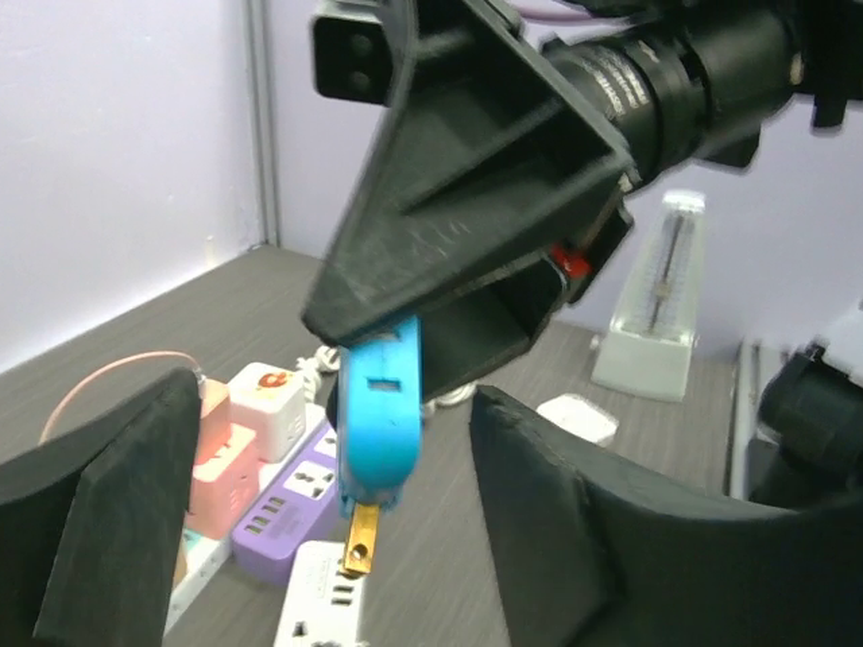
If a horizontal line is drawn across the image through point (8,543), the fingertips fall above it.
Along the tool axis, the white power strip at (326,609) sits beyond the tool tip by 17mm.
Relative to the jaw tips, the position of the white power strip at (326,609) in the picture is lower.
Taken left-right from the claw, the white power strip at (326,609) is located 11mm to the left.
